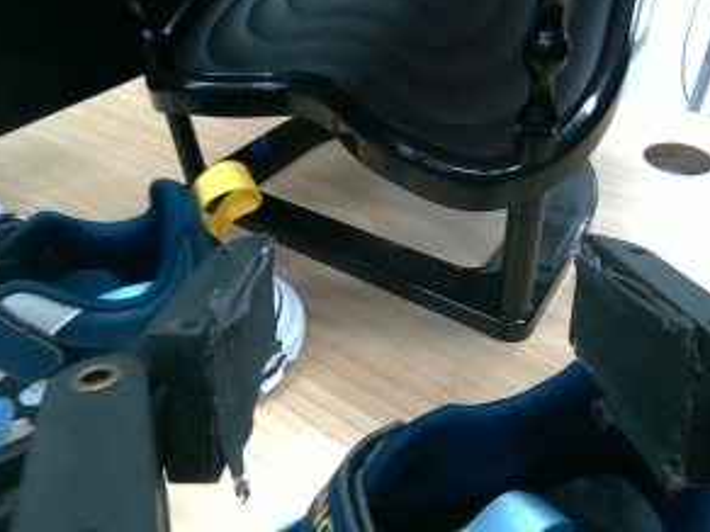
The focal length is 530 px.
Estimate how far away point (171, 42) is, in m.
0.341
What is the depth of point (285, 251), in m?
0.344
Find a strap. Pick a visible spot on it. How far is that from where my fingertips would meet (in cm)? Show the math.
Where the fingertips would meet: at (419, 270), depth ≈ 11.2 cm
Strap: at (227, 193), depth ≈ 22.5 cm
Ahead = object depth − fingertip depth = 22.5 − 11.2 = 11.3 cm
Right of the fingertips ≈ -7.3 cm
Down from the fingertips ≈ -2.6 cm
Total distance = √(ahead² + right² + down²) = √(11.3² + (-7.3)² + (-2.6)²) = 13.7 cm
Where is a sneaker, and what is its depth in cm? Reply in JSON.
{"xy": [62, 295], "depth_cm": 19.8}
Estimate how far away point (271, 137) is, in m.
0.441
